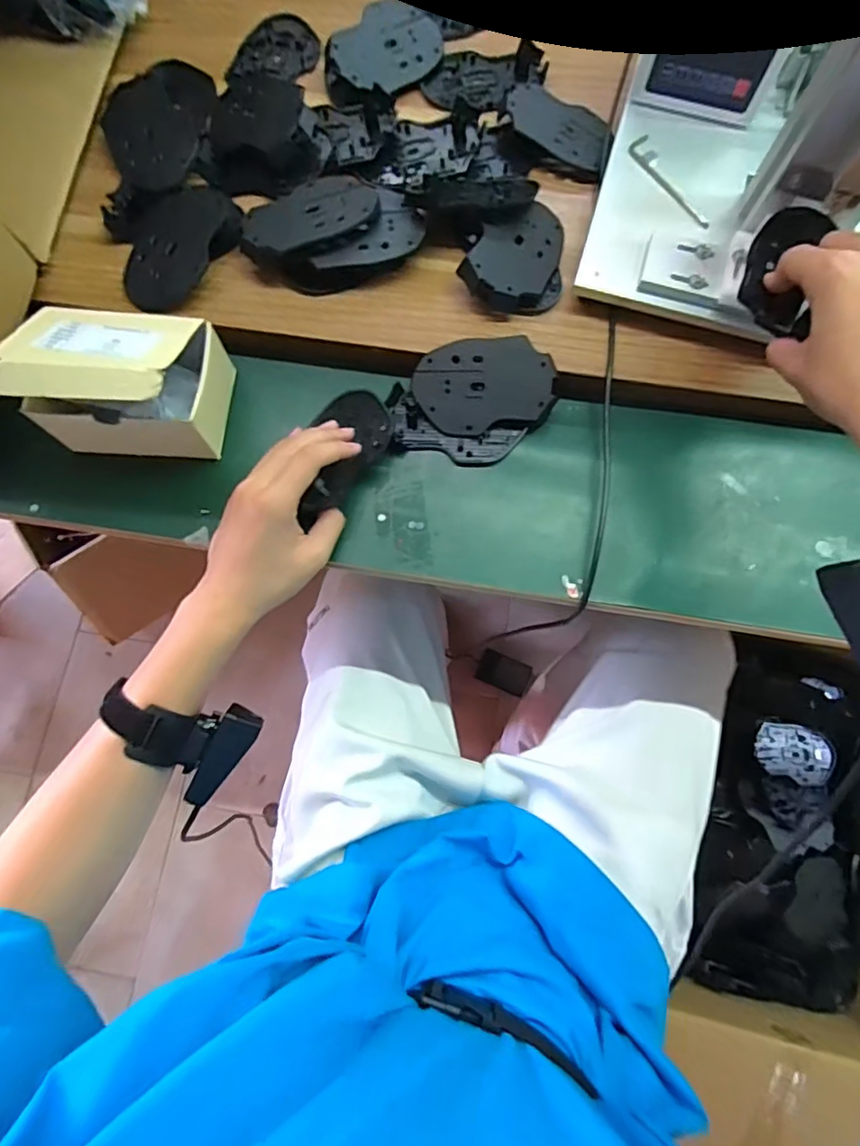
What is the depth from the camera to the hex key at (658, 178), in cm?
46.7
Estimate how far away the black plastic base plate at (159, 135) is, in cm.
49.9
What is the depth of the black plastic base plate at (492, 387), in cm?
45.0
